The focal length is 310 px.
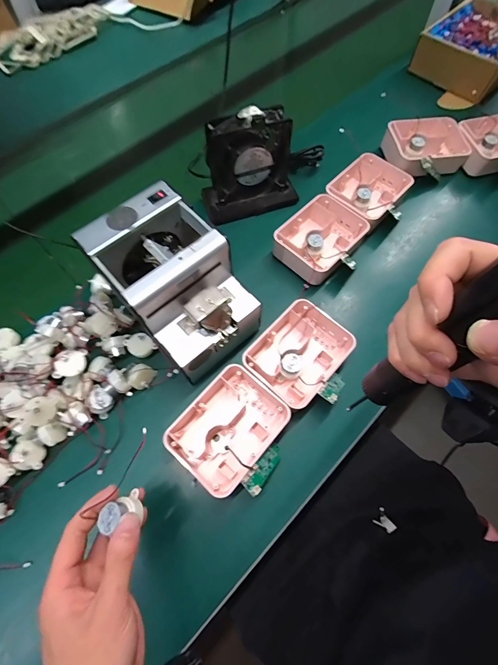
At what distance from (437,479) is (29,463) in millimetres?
546

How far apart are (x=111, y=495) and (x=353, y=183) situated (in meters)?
0.580

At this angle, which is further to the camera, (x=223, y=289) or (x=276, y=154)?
(x=276, y=154)

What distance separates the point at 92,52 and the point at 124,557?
1.092m

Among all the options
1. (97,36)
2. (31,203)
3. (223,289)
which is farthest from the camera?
(97,36)

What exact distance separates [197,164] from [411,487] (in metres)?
0.632

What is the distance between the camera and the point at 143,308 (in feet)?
1.028

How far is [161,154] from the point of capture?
0.685m

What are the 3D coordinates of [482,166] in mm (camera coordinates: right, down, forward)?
(411, -292, 543)

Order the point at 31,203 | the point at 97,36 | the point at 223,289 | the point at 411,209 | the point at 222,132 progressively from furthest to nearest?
the point at 97,36 > the point at 31,203 > the point at 411,209 > the point at 222,132 > the point at 223,289

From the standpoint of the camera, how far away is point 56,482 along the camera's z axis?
0.370m

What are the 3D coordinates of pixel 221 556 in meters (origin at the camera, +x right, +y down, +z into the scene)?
(-0.033, 0.269, 0.370)

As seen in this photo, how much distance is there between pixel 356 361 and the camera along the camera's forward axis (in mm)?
438

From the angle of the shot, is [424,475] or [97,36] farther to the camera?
[97,36]

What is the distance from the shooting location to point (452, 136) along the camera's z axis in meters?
0.561

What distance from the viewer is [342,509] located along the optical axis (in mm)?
454

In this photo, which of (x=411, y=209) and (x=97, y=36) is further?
(x=97, y=36)

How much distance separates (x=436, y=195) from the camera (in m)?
0.554

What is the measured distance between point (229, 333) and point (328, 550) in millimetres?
331

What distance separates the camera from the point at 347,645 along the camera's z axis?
0.344 metres

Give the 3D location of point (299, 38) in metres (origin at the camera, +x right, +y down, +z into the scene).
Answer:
(0.158, -0.914, 0.961)

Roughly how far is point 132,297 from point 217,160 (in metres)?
0.281

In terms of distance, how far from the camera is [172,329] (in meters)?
0.365
